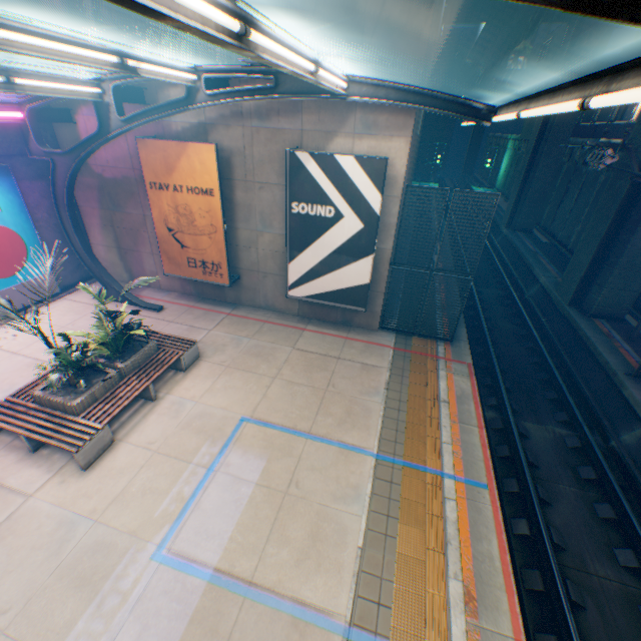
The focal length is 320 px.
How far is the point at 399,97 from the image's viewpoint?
6.74m

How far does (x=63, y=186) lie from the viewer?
10258mm

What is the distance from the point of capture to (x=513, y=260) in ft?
69.6

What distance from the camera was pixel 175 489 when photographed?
20.4 ft

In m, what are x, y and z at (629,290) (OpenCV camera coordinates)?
(11.98, -1.15, 12.43)

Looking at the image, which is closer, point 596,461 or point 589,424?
point 596,461

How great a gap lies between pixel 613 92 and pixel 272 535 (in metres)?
7.01

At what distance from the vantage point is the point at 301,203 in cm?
907

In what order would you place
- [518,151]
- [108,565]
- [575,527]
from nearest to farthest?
[108,565], [575,527], [518,151]

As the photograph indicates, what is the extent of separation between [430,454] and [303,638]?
409 centimetres

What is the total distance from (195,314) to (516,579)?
447 inches

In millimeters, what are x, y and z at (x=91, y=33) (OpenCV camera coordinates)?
(-6577, -8247, 9211)

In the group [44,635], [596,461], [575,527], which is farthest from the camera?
[596,461]

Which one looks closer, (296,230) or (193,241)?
(296,230)

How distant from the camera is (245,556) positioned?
5.32 metres

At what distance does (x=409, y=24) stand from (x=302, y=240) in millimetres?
5532

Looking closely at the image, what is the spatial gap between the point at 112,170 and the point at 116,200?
1.04m

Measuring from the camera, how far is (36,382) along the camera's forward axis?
7660mm

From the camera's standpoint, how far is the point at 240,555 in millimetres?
5328

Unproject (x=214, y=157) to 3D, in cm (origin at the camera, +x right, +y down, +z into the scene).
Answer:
(-301, -463, 912)

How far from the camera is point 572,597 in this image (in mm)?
5984

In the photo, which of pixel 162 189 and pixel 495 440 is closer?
pixel 495 440

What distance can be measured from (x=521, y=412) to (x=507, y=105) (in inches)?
342
